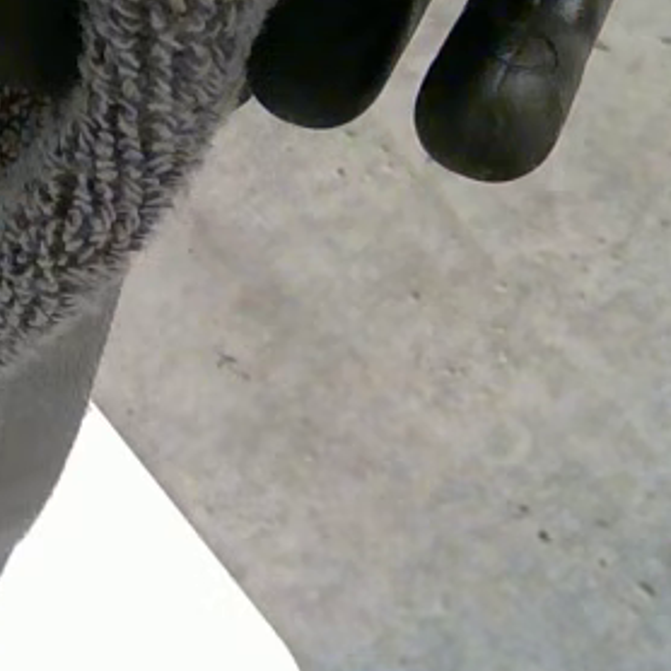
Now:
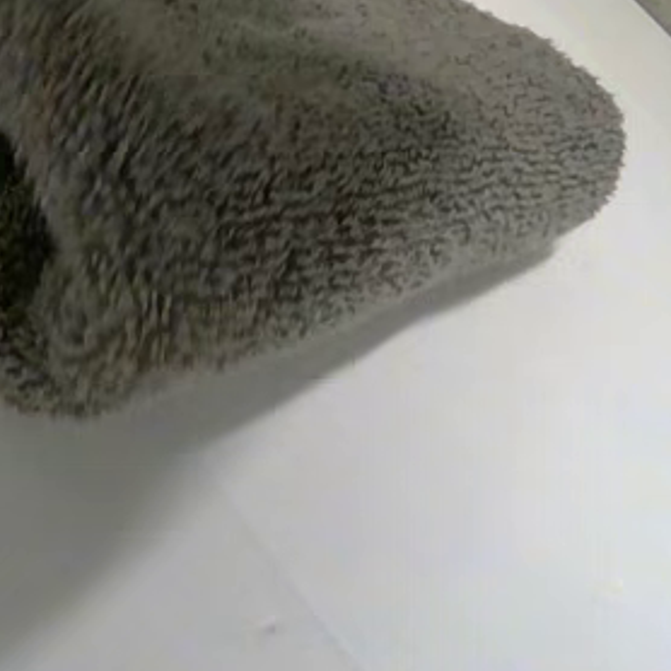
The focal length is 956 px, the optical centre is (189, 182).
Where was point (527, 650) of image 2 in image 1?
out of view
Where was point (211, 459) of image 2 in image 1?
out of view
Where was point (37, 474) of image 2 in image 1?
out of view
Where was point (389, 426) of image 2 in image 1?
out of view
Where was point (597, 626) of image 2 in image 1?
out of view
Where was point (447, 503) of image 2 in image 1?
out of view
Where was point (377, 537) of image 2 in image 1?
out of view
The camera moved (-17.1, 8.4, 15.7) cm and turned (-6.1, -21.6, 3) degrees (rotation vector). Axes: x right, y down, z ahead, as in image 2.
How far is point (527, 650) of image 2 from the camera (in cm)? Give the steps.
Match in image 1: out of view, so can't triangulate
Estimated depth ≈ 18.4 cm
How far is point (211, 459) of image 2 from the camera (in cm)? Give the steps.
Match in image 1: out of view, so can't triangulate
Estimated depth ≈ 17.2 cm
